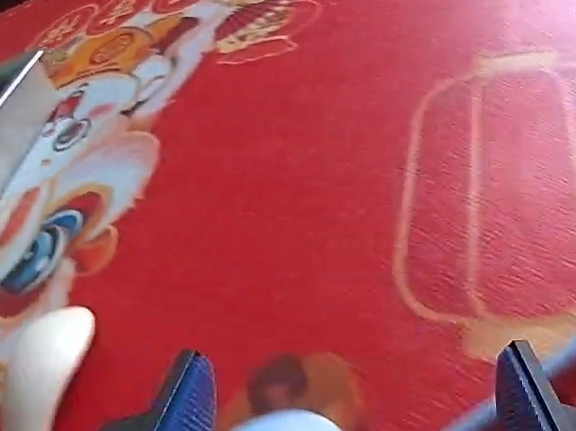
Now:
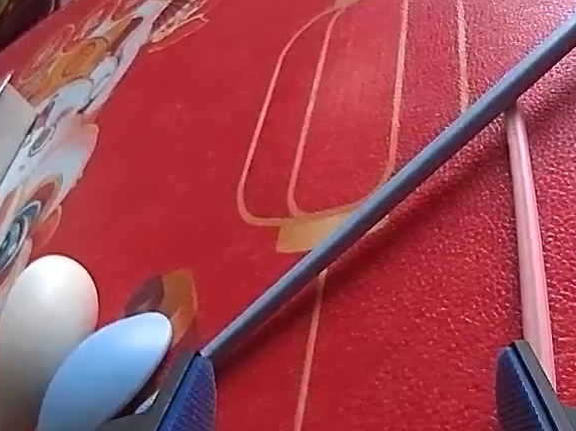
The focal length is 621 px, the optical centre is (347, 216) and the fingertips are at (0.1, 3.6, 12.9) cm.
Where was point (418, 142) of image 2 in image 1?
out of view
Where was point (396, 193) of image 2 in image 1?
out of view
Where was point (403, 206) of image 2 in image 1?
out of view
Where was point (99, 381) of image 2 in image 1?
out of view
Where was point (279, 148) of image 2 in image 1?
[443, 230]
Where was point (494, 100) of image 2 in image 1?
out of view
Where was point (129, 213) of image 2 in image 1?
[228, 262]
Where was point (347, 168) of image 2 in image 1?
[539, 274]
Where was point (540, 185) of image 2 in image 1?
out of view
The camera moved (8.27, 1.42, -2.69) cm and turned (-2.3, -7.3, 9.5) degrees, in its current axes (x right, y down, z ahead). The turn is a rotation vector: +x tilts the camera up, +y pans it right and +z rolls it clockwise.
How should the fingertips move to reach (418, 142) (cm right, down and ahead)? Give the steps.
Same point in image 1: out of view, so can't triangulate
Depth by eye ≈ 19.1 cm
Right of the camera = (x - centre x) · depth / focal length = (418 - 347) · 19.1 / 621 = 2.2 cm
Down from the camera = (y - centre y) · depth / focal length = (142 - 216) · 19.1 / 621 = -2.3 cm
Offset = (right, down, depth) - fingertips = (2.2, -2.3, 19.1) - (0.1, 3.6, 12.9) = (2.1, -5.9, 6.2) cm
Between the fingers? no
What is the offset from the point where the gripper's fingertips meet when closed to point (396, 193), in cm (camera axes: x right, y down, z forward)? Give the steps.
Same point in image 1: out of view, so can't triangulate
Depth by eye ≈ 17.1 cm
Right of the camera = (x - centre x) · depth / focal length = (396 - 347) · 17.1 / 621 = 1.3 cm
Down from the camera = (y - centre y) · depth / focal length = (193 - 216) · 17.1 / 621 = -0.6 cm
Offset = (right, down, depth) - fingertips = (1.3, -0.6, 17.1) - (0.1, 3.6, 12.9) = (1.2, -4.2, 4.2) cm
Between the fingers? no
